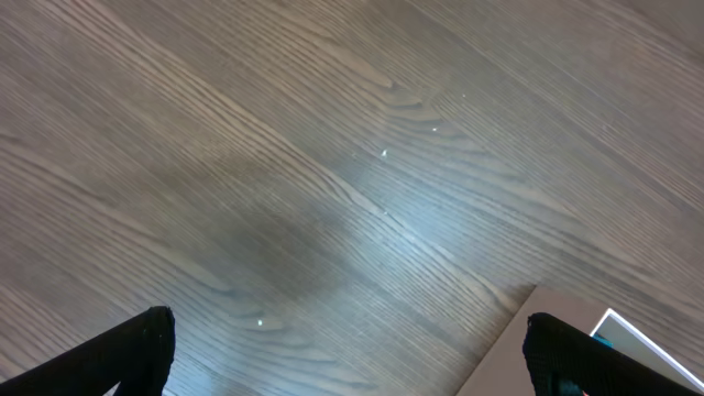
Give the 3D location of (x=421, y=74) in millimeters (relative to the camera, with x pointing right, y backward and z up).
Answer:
(77, -402, 141)

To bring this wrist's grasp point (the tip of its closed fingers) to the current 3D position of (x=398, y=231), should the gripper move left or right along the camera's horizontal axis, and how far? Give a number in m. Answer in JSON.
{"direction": "right", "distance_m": 0.050}

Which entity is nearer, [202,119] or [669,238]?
[202,119]

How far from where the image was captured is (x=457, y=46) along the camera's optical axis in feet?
1.33

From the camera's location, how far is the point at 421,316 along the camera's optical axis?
389 millimetres

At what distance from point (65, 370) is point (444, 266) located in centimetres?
36.8

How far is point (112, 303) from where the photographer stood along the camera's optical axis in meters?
0.36

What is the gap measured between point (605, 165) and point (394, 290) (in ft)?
0.95

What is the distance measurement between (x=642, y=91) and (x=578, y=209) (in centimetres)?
16.6

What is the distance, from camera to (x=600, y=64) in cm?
42.0

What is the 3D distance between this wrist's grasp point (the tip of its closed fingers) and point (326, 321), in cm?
30.2

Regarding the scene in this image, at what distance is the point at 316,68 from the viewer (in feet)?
1.29

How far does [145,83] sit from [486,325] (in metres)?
0.45

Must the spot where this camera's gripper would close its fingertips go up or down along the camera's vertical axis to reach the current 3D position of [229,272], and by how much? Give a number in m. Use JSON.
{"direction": "down", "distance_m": 0.043}

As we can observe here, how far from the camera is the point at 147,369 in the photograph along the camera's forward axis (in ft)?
0.27

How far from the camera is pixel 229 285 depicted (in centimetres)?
37.4

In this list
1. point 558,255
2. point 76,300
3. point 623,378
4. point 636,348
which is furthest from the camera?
point 558,255

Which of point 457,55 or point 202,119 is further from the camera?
point 457,55

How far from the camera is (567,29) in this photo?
16.50 inches

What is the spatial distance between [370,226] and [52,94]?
1.184 feet

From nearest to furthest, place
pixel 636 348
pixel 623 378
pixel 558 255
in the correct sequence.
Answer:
pixel 623 378 < pixel 636 348 < pixel 558 255

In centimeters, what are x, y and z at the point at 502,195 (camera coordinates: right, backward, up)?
(16.8, -40.3, 0.5)

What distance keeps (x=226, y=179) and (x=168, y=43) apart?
0.525ft

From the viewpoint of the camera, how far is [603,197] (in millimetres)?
413

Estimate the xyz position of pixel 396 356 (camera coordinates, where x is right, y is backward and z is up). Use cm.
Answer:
(4.7, -38.5, -17.0)

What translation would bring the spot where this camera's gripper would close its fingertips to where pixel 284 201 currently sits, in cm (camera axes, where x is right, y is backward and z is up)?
(-7.3, -28.7, 3.1)
